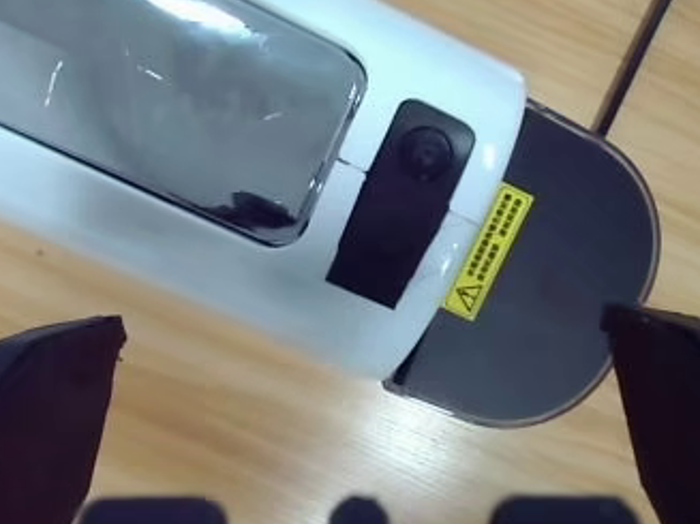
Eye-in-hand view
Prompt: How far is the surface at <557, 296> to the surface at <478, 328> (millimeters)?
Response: ~28 mm

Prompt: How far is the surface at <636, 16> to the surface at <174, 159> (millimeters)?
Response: ~326 mm

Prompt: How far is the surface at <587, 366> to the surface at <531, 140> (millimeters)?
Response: ~77 mm

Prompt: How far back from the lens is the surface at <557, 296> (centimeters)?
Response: ~21.1 cm

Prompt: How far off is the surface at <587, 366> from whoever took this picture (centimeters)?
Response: ~21.2 cm

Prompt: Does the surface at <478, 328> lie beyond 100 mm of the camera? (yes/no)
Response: Yes

